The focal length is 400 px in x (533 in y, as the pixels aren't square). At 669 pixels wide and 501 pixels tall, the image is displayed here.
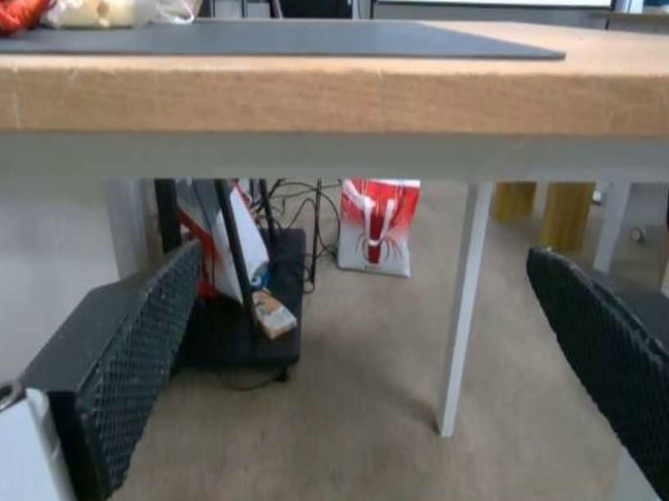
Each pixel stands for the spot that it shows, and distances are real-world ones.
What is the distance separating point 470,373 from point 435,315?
249 millimetres

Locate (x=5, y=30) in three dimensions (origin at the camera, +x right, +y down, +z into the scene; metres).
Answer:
(-0.200, -0.100, 0.233)

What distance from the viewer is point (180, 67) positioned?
0.16m

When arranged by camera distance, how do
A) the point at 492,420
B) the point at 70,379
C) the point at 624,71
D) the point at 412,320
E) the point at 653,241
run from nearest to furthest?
the point at 70,379, the point at 624,71, the point at 492,420, the point at 412,320, the point at 653,241

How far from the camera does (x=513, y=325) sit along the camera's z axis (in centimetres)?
133.6

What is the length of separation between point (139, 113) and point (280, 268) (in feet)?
4.22

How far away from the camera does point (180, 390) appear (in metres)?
1.09

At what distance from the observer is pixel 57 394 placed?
0.200 feet

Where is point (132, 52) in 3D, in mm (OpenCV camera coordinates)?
(-95, -70, 183)

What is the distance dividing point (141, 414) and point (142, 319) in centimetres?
1.4

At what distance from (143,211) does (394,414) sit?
781 millimetres

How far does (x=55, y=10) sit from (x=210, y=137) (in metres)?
0.24

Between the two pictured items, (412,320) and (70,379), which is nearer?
(70,379)

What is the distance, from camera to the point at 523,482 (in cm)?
89.0

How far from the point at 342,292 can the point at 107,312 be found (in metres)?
1.41

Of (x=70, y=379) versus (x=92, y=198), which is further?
(x=92, y=198)

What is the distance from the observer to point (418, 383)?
1.13 metres

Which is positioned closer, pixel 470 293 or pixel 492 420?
pixel 470 293

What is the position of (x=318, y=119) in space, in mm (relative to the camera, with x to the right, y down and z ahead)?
(-6, -40, 161)

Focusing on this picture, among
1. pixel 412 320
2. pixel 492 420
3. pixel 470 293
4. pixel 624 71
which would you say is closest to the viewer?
pixel 624 71

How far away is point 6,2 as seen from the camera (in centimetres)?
23.6

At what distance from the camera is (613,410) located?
3.51 inches

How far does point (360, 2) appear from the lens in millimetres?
2471
